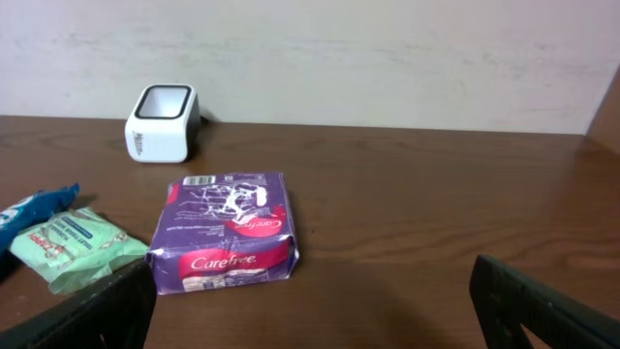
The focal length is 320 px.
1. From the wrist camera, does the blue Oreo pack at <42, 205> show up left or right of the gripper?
Left
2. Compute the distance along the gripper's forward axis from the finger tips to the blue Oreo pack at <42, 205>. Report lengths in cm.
21.2 cm
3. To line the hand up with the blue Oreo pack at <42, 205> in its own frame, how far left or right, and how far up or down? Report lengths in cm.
Left by 28.2 cm, down by 9.6 cm
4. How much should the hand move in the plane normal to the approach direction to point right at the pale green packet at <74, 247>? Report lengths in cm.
Left by 21.2 cm, down by 10.7 cm
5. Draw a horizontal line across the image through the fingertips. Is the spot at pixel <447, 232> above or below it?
Above
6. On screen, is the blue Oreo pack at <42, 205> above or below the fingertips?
Above
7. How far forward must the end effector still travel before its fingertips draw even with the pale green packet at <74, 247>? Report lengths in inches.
6.1 in
